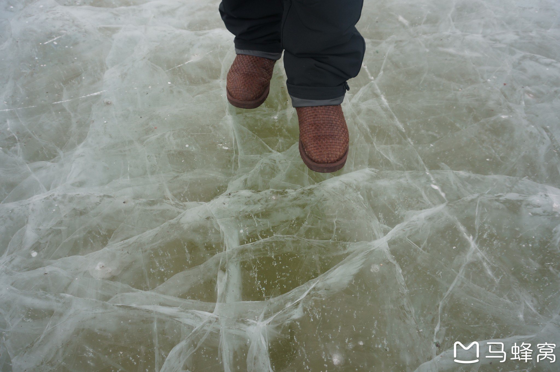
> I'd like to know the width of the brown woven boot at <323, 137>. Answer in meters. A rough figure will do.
0.10 m
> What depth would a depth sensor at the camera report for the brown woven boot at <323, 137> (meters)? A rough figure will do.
0.89 m
